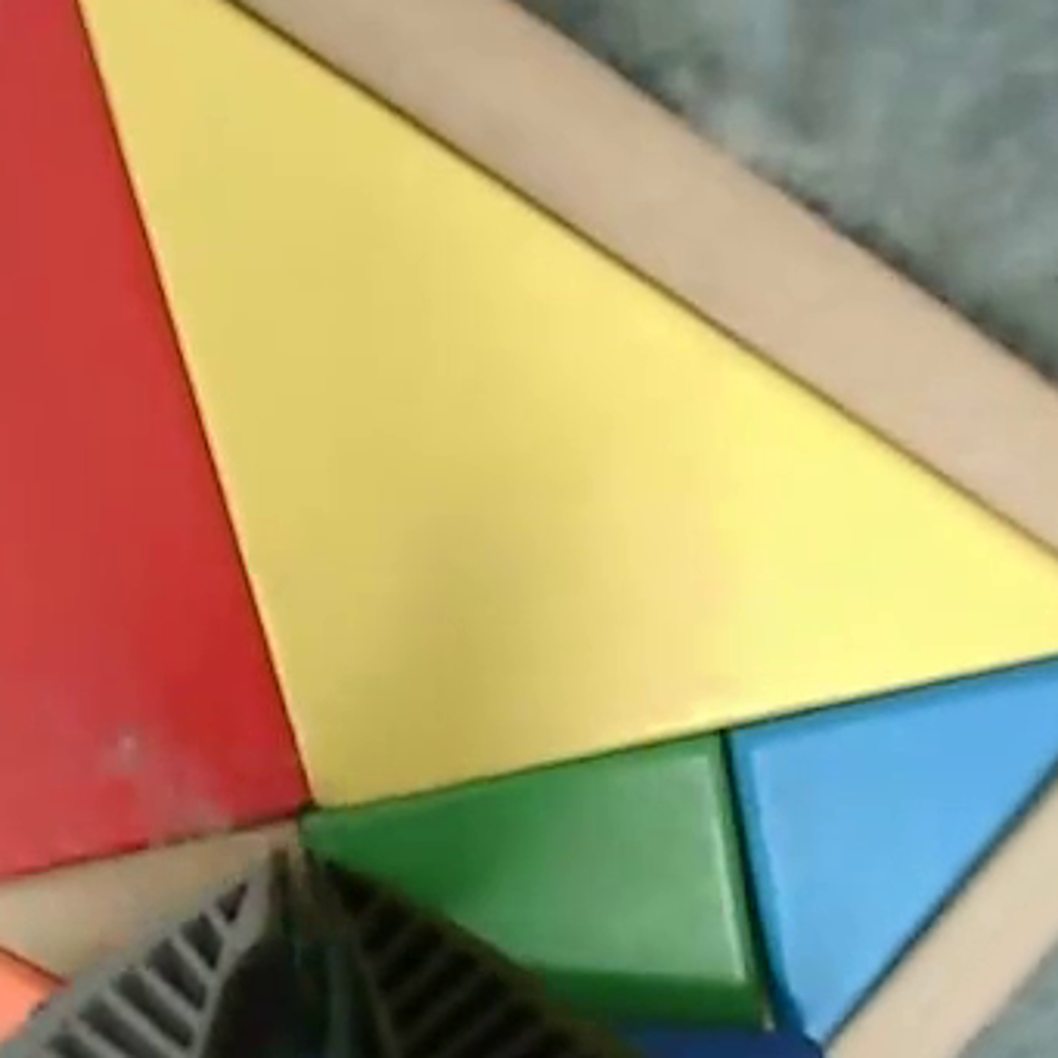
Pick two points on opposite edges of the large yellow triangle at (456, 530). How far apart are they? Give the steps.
Real size ~ 4.5 cm
Opposite edges: (305, 756), (628, 274)
Size in pixels = sqrt((628 - 305)**2 + (756 - 274)**2) = 580 px
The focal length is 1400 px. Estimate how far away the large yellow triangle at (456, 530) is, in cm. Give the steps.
Depth = focal length * real size / size in pixels = 1400 * 4.5 / 580 = 10.9 cm
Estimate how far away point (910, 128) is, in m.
0.11
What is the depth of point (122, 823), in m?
0.12
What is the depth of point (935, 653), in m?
0.11
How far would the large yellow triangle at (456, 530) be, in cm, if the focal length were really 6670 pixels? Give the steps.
Depth = focal length * real size / size in pixels = 6670 * 4.5 / 580 = 51.8 cm
